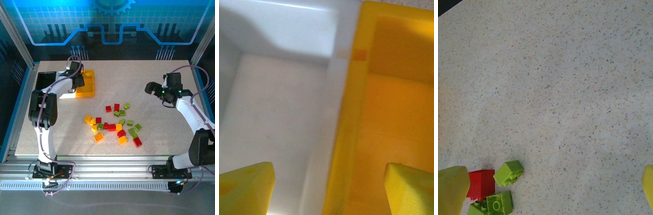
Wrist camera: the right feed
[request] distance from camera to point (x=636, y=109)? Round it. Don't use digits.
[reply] twenty-two centimetres
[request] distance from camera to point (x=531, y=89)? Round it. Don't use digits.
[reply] thirty centimetres
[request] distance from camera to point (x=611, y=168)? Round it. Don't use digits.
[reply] twenty-two centimetres
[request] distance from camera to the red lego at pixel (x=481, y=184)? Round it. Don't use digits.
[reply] twenty-eight centimetres
